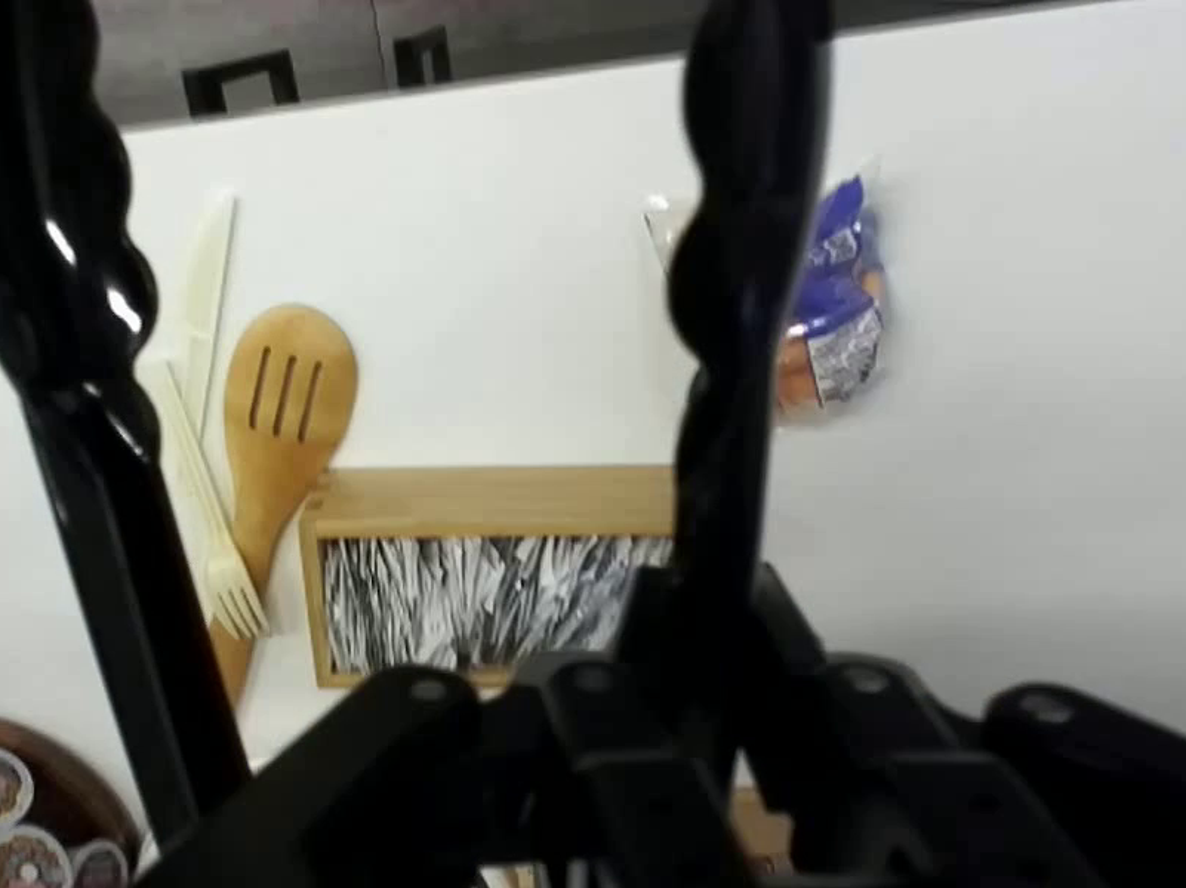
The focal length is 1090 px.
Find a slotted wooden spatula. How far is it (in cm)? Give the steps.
Location: (295, 364)
Edge pixels: (243, 559), (312, 309)
Size in pixels = sqrt((312 - 243)**2 + (559 - 309)**2) = 259 px
True size ~ 12.7 cm
Distance from the camera = focal length * true size / size in pixels = 1090 * 12.7 / 259 = 53.4 cm
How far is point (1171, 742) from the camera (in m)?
0.115
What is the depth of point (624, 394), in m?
0.501
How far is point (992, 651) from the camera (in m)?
0.558
